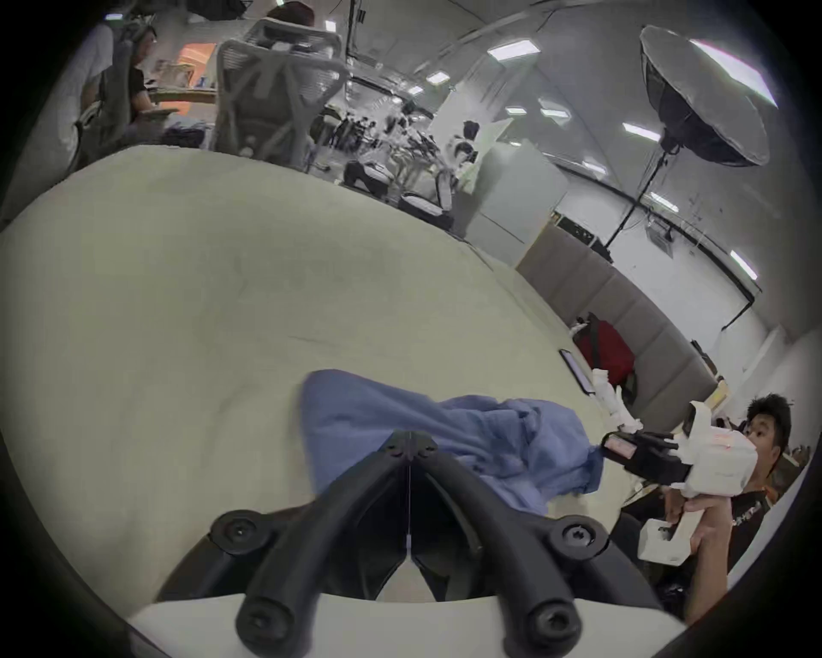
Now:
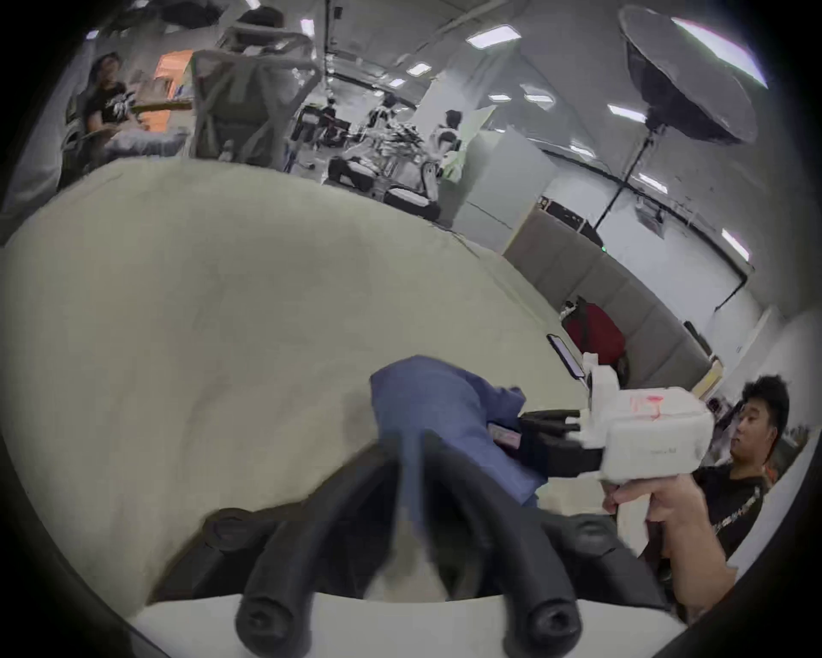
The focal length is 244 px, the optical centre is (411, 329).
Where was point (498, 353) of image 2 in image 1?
[512, 366]
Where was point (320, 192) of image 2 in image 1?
[338, 194]
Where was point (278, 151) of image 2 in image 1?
[298, 150]
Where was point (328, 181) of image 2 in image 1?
[343, 184]
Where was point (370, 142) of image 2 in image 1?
[386, 148]
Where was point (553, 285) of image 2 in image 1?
[565, 301]
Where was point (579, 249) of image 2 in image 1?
[590, 265]
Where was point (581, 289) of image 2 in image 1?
[592, 306]
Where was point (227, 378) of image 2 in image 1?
[243, 376]
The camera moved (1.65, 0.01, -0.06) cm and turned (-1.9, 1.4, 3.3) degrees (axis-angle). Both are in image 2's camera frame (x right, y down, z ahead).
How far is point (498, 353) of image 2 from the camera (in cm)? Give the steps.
Match in image 1: (512, 366)
Lens distortion: small
Without the rotation = (512, 366) rotated by (1.9, -1.4, -3.3) degrees = (506, 352)
Parallax in x = 506 - 498 = 8 px, too small to triangulate
Estimated depth: about 42.2 cm
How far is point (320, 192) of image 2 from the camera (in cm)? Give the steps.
Match in image 1: (338, 194)
Lens distortion: too large to triangulate
Estimated depth: about 66.6 cm
